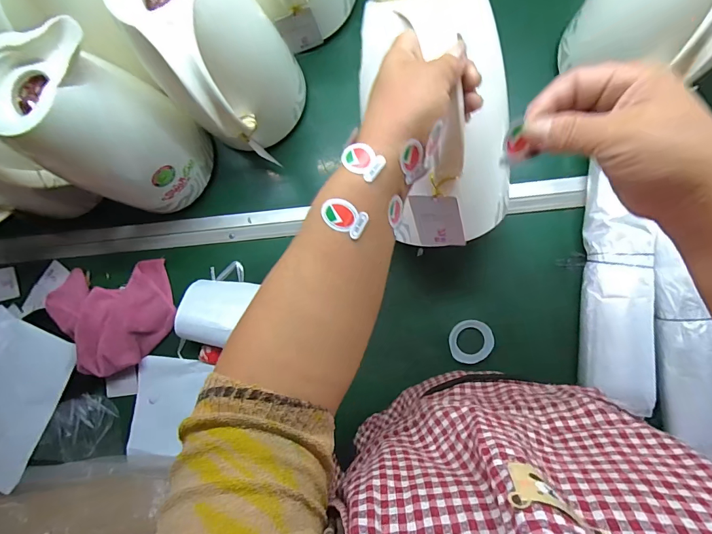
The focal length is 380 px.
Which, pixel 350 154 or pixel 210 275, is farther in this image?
pixel 210 275

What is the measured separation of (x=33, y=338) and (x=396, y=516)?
679mm

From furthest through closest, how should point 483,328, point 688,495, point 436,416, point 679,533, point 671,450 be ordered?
point 483,328 > point 436,416 > point 671,450 > point 688,495 > point 679,533

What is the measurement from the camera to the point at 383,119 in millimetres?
243

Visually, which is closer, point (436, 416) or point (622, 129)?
point (622, 129)

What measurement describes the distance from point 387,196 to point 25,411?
703 millimetres

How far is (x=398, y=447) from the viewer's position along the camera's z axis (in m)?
0.293

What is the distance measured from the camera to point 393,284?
0.559m

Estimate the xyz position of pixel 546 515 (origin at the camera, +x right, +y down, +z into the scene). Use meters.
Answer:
(0.089, 0.116, 0.172)

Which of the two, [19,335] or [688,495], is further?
[19,335]

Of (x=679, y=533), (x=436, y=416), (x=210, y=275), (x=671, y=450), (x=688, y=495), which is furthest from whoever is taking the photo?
(x=210, y=275)

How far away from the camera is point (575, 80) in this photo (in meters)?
0.230

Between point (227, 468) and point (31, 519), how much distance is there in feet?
1.721

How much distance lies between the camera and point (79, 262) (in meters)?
0.608

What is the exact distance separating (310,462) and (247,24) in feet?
1.464

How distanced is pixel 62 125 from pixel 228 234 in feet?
0.767

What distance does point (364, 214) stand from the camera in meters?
0.248

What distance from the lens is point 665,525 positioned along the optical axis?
0.182m

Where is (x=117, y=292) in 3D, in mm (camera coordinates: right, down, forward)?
(-358, 38, 575)

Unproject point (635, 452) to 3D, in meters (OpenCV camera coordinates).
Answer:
(0.183, 0.122, 0.243)

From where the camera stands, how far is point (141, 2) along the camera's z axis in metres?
0.372

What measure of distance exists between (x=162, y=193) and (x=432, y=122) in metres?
0.424

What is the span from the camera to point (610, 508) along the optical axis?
0.198 metres
